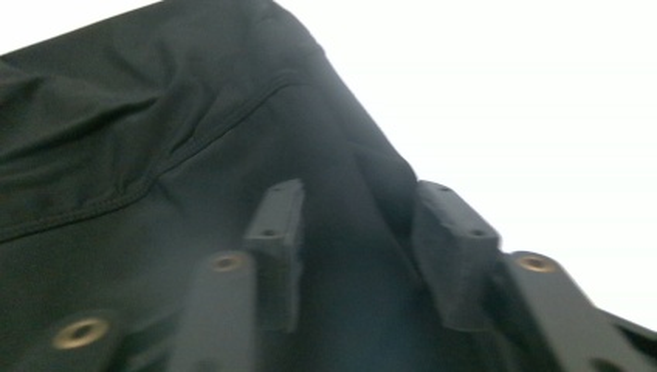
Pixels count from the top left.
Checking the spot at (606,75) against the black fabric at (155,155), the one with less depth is the black fabric at (155,155).
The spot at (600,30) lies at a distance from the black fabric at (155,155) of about eleven inches.
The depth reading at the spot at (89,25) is eight inches.
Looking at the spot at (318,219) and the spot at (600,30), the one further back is the spot at (600,30).
